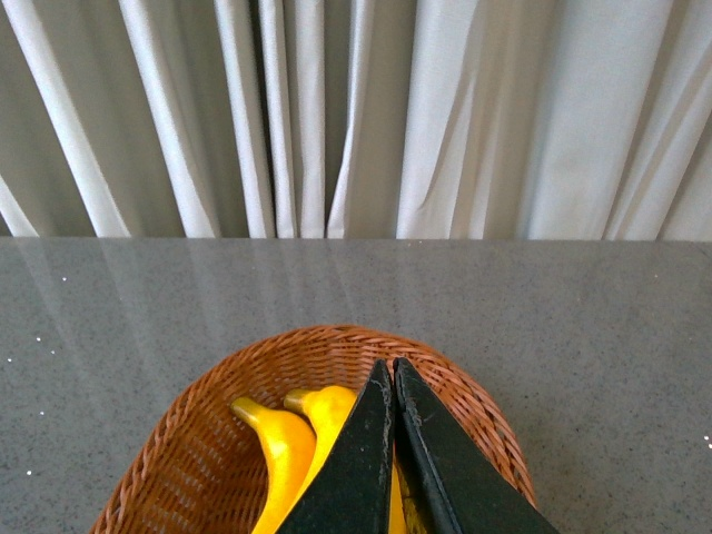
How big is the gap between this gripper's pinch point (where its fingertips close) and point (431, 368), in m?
0.252

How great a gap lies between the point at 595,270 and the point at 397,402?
561 mm

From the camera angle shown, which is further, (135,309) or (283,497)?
(135,309)

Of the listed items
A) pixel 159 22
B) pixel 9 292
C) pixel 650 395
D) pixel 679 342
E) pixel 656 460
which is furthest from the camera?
pixel 9 292

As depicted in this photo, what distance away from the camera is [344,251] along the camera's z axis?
60.7cm

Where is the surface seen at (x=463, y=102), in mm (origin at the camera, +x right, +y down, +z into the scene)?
(122, -193, 502)

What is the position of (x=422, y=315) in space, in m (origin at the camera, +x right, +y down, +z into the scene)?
(0.073, 0.048, 0.492)

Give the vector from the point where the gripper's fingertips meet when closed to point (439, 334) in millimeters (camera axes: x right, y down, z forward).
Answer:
(80, 43, 364)

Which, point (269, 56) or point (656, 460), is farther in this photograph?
point (269, 56)

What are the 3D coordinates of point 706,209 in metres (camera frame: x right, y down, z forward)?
(0.470, -0.084, 0.588)

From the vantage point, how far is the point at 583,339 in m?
0.454

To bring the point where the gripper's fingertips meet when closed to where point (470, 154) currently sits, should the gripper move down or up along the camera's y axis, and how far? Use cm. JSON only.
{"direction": "up", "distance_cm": 16.8}

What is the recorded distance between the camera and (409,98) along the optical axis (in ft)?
1.726

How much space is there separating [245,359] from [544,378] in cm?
27.2

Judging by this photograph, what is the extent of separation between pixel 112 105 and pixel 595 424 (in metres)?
0.659

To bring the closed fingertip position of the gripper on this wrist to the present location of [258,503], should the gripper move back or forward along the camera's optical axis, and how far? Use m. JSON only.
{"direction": "forward", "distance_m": 0.205}

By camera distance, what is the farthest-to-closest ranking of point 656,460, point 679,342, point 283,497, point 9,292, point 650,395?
point 9,292 > point 679,342 > point 650,395 > point 656,460 > point 283,497

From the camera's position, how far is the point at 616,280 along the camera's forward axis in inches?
21.38

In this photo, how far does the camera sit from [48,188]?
25.02 inches

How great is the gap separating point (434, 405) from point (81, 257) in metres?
0.654

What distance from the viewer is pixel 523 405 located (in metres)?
0.385

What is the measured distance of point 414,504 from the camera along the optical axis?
0.260 feet

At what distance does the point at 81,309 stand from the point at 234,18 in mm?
373

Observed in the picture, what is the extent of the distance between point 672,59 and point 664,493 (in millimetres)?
440

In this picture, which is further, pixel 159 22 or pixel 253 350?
pixel 159 22

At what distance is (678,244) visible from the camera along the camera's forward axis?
61.3 centimetres

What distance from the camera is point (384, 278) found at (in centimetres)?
55.2
